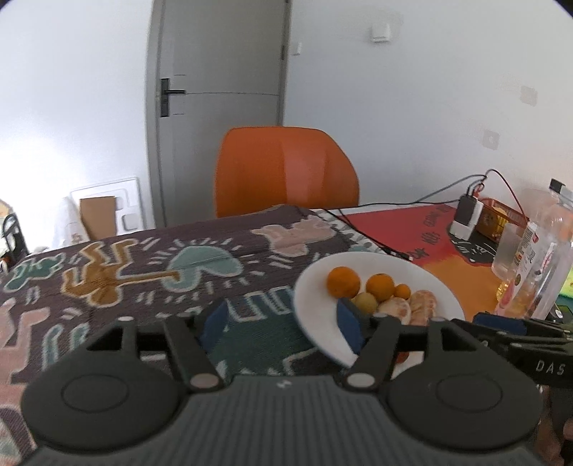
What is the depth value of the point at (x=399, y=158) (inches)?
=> Around 37.3 in.
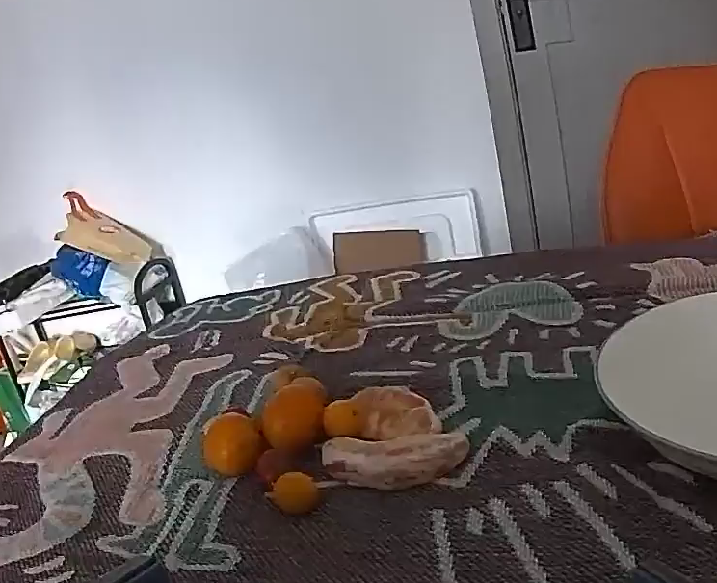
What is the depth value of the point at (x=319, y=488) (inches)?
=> Around 16.1 in.
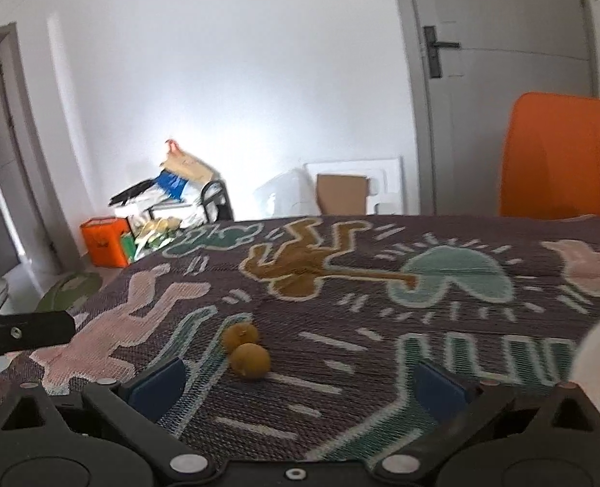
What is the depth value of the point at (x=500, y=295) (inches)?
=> Around 10.6 in.
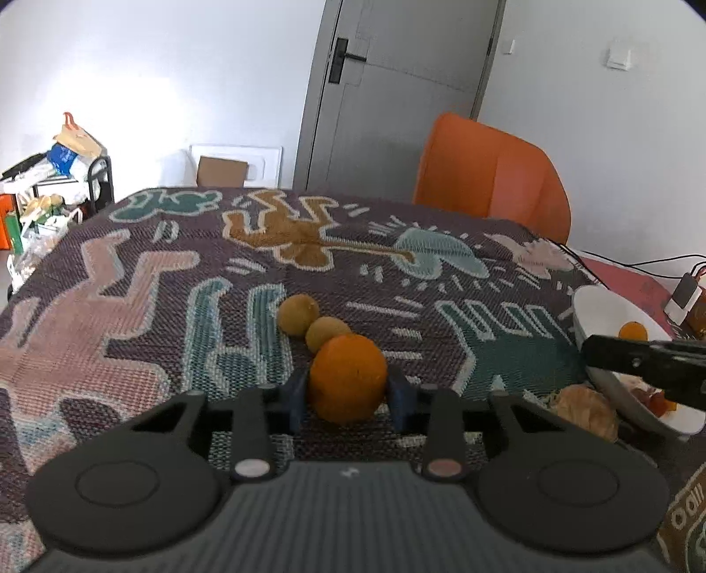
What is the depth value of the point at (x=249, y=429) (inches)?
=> Around 2.9 in.
